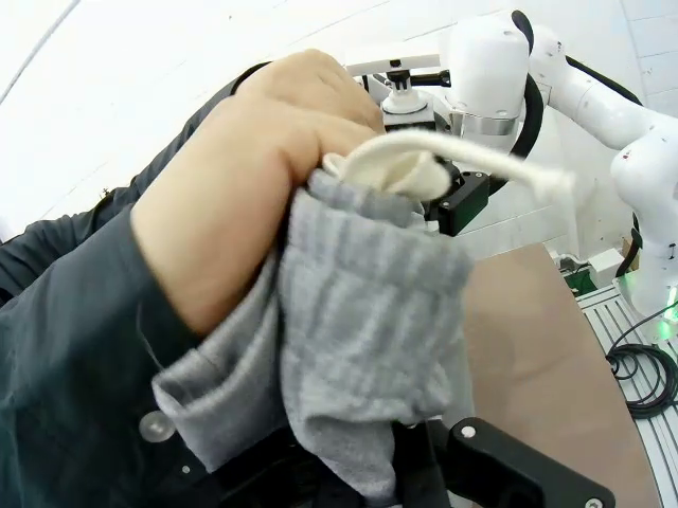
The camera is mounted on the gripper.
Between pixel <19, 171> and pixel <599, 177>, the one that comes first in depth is pixel <599, 177>.
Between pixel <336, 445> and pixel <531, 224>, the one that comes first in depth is pixel <336, 445>.
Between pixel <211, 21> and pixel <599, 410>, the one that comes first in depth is pixel <599, 410>.
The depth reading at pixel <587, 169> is 149 centimeters.
